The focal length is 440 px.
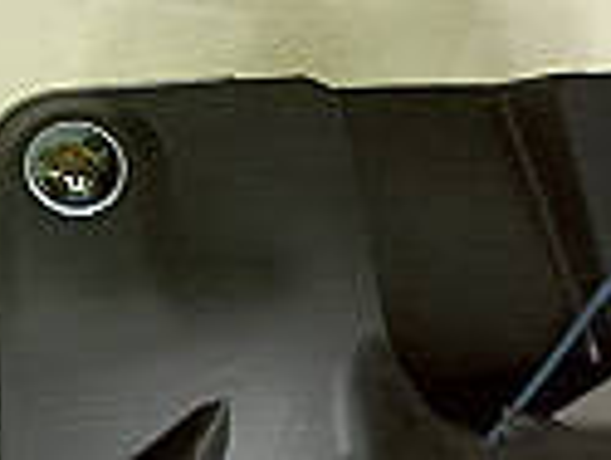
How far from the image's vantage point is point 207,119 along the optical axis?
0.274 m

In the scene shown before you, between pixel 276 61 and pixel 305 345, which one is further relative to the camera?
pixel 276 61

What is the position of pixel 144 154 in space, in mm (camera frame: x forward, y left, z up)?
(259, 95, 45)

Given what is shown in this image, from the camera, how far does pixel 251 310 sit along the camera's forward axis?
261 mm

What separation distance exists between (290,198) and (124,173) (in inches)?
3.89

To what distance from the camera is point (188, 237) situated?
25.9cm

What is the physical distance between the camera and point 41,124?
24.3cm

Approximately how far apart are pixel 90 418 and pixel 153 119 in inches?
6.75

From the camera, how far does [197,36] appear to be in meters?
0.562

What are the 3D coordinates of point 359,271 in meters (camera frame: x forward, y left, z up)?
(0.282, -0.034, -0.026)

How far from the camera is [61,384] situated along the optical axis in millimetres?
232

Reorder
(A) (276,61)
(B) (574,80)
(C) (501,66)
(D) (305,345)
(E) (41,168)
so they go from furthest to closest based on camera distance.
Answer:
(C) (501,66) > (A) (276,61) > (B) (574,80) > (D) (305,345) > (E) (41,168)

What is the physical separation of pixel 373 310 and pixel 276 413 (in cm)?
8.5

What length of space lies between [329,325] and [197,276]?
8.5 centimetres

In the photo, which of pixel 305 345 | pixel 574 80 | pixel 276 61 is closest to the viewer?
pixel 305 345

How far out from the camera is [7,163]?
237 millimetres

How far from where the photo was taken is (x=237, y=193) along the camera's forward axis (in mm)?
271

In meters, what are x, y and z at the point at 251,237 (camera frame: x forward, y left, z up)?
(0.269, 0.033, -0.004)

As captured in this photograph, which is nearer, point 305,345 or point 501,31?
point 305,345

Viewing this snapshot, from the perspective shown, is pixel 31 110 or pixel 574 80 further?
pixel 574 80

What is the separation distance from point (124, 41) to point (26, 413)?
0.453 m

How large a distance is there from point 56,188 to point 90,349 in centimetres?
8.9

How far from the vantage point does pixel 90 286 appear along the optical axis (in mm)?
242
